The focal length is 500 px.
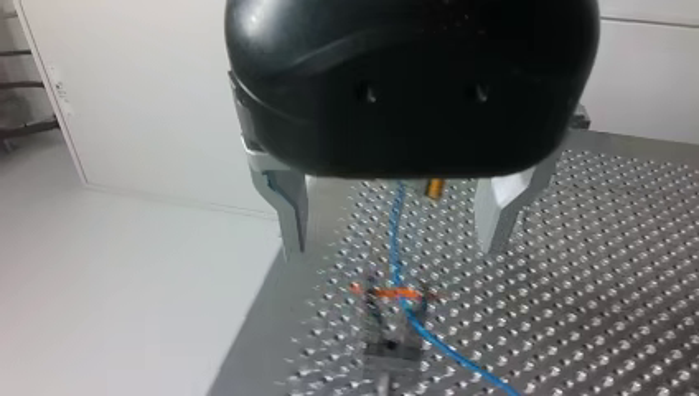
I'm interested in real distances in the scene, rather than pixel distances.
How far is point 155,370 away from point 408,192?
2.961ft

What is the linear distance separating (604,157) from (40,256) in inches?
58.43

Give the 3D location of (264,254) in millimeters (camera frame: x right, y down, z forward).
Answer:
(-266, 136, 1497)

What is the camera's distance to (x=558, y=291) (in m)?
0.465

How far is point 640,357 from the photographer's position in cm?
40.9

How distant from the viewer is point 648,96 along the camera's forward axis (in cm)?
107.0

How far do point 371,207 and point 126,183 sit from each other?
1.345m

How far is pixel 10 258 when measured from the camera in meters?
1.450

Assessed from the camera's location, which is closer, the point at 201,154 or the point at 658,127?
the point at 658,127

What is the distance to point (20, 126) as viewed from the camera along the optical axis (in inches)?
72.86

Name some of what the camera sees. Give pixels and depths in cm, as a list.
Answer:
- small orange clip (394, 294): 44.6 cm

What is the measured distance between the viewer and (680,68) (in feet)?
3.345

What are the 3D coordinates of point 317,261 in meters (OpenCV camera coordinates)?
(-0.035, 0.051, 0.484)

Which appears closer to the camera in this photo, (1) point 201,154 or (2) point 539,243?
(2) point 539,243

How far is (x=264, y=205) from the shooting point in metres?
1.571

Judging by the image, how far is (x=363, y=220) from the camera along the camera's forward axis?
1.758ft

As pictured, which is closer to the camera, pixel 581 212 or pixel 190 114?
pixel 581 212

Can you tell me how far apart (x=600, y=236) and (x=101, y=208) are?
1539 mm
